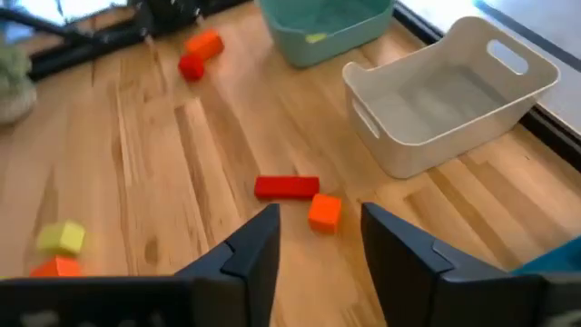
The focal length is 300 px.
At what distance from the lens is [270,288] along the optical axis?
8.6cm

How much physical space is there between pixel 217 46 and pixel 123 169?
26.5 cm

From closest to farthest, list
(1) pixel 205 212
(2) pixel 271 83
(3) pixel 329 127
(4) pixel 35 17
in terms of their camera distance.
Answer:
(1) pixel 205 212 → (3) pixel 329 127 → (2) pixel 271 83 → (4) pixel 35 17

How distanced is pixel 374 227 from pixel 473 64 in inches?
15.72

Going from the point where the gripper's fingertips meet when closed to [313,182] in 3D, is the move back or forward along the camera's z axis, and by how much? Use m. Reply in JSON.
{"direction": "forward", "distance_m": 0.239}

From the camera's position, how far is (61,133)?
478 millimetres

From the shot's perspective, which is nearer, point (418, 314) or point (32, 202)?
point (418, 314)

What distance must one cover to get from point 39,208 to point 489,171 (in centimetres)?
58.5

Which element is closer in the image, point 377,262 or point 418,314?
point 418,314

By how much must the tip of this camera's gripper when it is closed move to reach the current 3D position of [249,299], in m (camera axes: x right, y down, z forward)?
(-0.021, 0.011, -0.046)

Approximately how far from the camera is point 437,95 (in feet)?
1.363

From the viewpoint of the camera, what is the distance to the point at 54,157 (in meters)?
0.450

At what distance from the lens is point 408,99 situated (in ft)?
1.372

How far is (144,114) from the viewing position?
0.473m

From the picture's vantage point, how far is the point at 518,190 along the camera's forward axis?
0.323 m

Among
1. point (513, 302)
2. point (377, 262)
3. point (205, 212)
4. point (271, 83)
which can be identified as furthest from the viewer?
point (271, 83)

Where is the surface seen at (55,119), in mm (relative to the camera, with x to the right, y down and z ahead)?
(-413, -77, 499)

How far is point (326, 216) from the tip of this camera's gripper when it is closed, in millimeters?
201

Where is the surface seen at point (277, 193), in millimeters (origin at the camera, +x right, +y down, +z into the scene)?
(-22, 35, 349)

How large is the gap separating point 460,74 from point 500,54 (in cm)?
5.1

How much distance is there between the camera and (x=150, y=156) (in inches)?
16.69

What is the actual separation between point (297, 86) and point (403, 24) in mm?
221

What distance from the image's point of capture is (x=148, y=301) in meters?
0.036

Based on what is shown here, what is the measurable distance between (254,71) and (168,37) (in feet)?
0.763

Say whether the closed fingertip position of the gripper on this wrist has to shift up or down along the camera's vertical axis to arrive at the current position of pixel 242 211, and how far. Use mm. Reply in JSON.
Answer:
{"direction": "down", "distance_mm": 38}

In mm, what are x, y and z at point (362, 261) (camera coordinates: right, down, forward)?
(70, 101, 307)

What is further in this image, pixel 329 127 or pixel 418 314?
pixel 329 127
